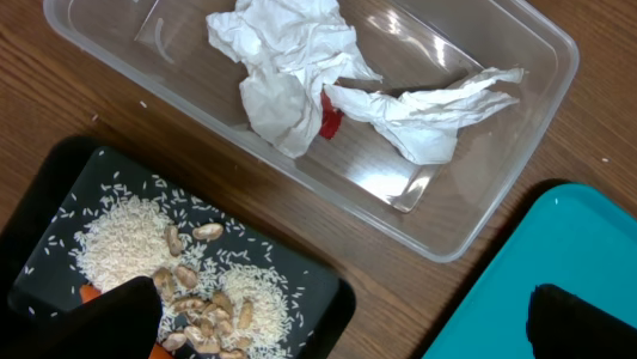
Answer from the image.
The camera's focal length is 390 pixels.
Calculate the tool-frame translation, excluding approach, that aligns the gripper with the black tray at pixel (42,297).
Go 26.2 cm left and 17.8 cm down.

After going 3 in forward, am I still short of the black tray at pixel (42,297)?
Yep

